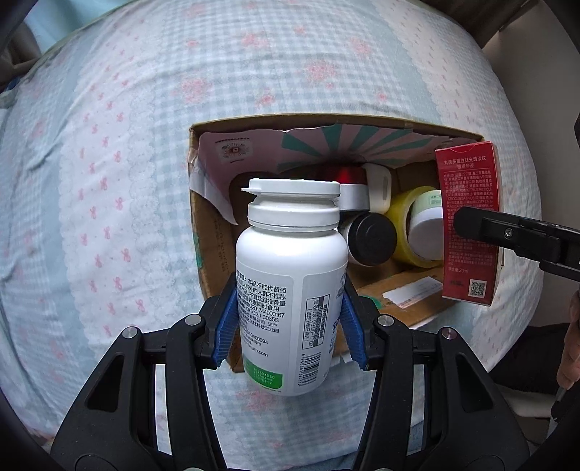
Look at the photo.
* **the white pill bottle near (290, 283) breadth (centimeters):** 4
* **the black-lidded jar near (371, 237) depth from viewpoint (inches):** 8
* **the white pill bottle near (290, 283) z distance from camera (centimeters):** 7
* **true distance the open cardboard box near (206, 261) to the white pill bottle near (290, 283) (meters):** 0.08
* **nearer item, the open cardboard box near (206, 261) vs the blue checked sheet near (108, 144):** open cardboard box
